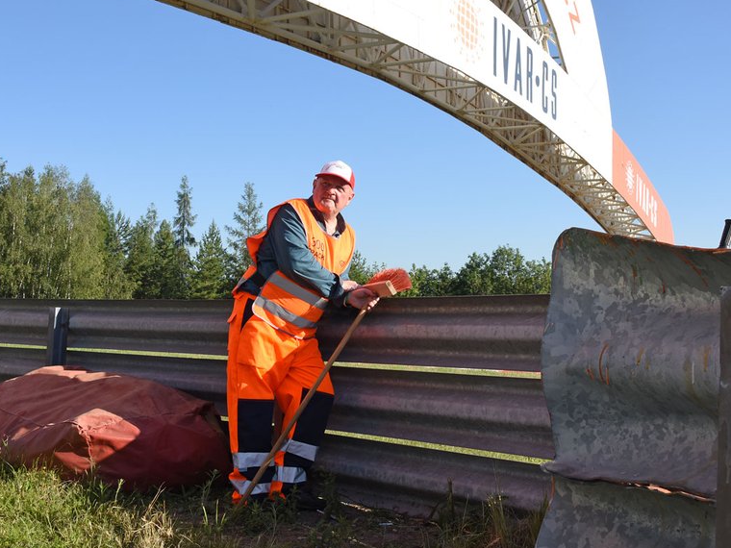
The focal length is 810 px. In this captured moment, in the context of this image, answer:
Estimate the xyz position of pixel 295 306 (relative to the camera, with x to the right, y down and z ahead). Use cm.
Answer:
(-36, 17, 423)

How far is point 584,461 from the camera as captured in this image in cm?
172

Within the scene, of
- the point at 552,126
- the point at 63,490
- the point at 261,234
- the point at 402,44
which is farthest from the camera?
the point at 552,126

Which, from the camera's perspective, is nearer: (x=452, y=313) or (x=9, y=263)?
(x=452, y=313)

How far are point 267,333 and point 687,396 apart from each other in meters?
2.87

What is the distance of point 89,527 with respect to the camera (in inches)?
134

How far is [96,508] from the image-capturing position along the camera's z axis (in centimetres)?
368

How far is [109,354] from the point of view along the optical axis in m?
5.35

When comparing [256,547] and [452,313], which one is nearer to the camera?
[256,547]

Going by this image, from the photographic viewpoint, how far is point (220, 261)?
75.8 m

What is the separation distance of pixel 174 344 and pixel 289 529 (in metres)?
1.75

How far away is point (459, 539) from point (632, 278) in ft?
6.02

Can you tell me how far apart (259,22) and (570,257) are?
1438 centimetres

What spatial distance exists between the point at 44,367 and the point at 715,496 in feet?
15.1

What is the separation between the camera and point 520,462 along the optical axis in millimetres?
3485

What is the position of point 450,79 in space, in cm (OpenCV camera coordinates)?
(225, -515, 2126)

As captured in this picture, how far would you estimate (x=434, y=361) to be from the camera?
3.91m

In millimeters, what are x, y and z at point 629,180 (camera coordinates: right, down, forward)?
(12195, -4332, 37088)

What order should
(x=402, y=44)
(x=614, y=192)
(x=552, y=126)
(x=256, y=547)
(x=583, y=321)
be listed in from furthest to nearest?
(x=614, y=192), (x=552, y=126), (x=402, y=44), (x=256, y=547), (x=583, y=321)

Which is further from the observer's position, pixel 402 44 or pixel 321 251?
pixel 402 44

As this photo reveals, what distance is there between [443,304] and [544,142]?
88.7 ft

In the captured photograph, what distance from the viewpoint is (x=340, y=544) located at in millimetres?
3257

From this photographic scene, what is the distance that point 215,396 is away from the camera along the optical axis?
4789mm
